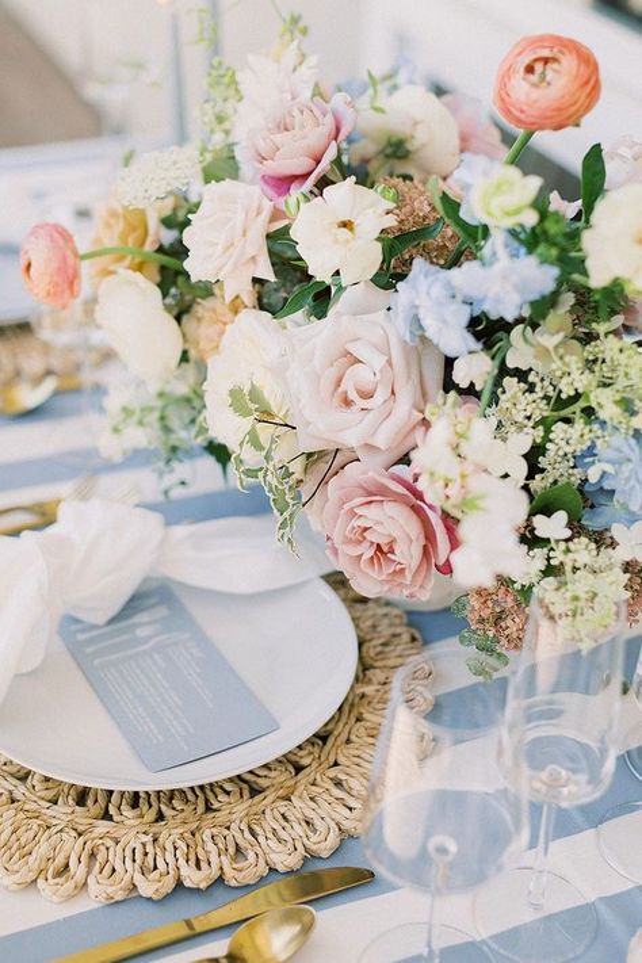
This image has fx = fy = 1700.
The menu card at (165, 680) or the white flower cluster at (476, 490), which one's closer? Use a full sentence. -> For the white flower cluster at (476, 490) versus the menu card at (165, 680), closer to the camera is the white flower cluster.
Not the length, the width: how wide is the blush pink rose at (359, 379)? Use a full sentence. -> Edge to edge, the blush pink rose at (359, 379) spans 4.4 inches.
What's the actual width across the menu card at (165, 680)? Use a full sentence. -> From the image, the width of the menu card at (165, 680) is estimated at 4.0 inches.
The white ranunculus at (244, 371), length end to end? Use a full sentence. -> The span of the white ranunculus at (244, 371) along its longest direction is 3.9 inches.
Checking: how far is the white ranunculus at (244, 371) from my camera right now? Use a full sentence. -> From where the picture was taken, the white ranunculus at (244, 371) is about 47.4 inches away.
